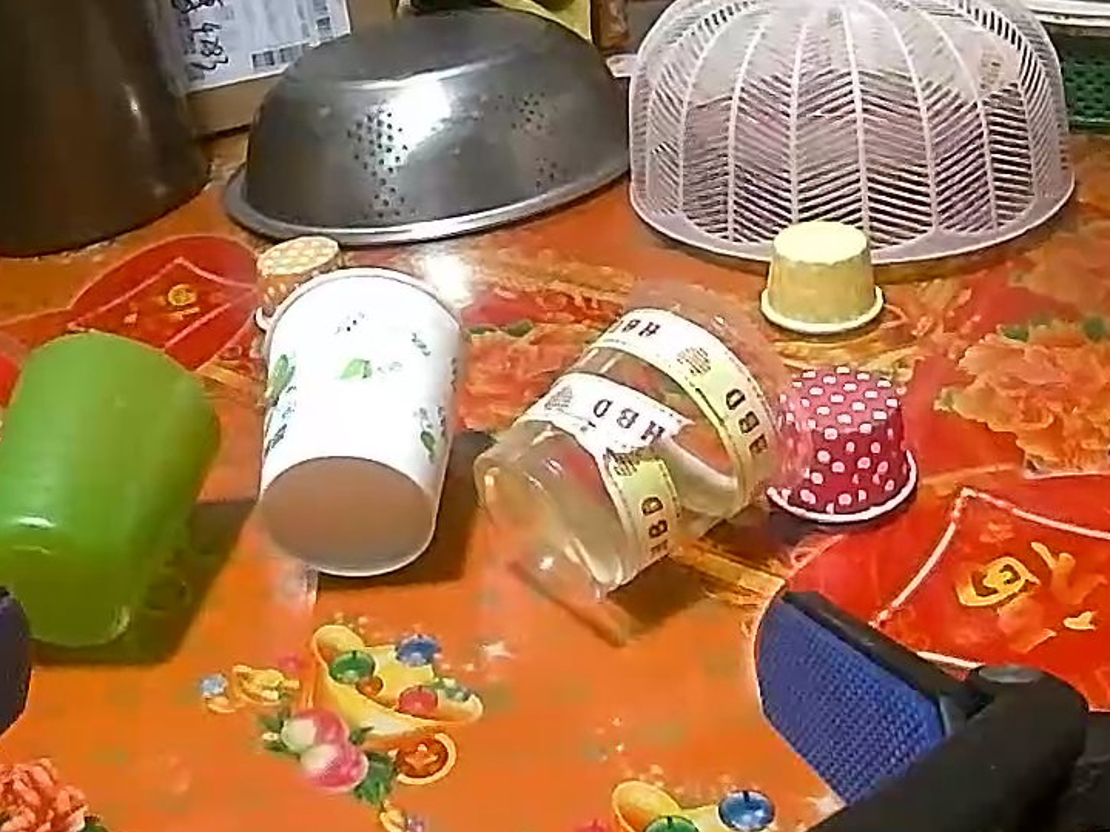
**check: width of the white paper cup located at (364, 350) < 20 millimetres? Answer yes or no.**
No

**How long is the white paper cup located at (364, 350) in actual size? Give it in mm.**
95

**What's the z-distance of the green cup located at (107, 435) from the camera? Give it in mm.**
328

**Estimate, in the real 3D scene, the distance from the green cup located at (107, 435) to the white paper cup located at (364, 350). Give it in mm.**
80

